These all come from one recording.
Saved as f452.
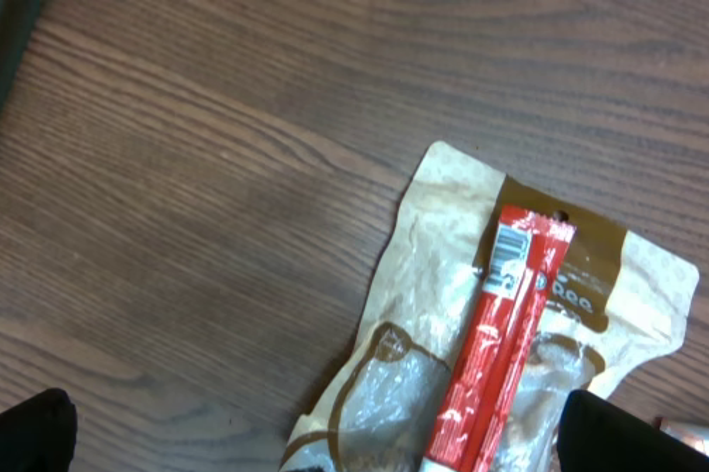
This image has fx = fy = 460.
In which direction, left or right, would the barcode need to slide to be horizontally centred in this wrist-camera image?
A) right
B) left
B
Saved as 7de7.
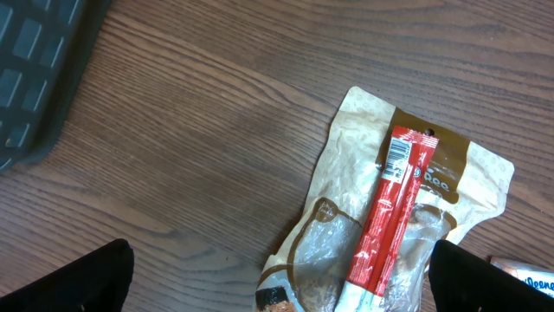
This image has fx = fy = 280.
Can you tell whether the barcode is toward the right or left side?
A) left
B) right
B
